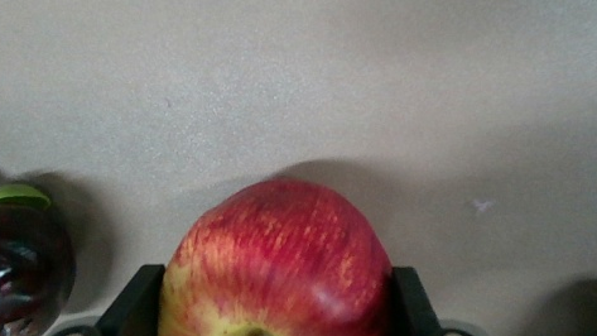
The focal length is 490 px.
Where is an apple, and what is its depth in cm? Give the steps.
Position in the image: (274, 326)
Edge pixels: (160, 296), (389, 296)
Size in pixels = 389 − 160 = 229 px
Real size ≈ 6.4 cm
Distance from the camera = focal length × real size ÷ size in pixels = 490 × 6.4 ÷ 229 = 13.7 cm
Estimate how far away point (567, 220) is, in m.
0.172
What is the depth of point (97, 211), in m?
0.203
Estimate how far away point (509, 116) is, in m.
0.172
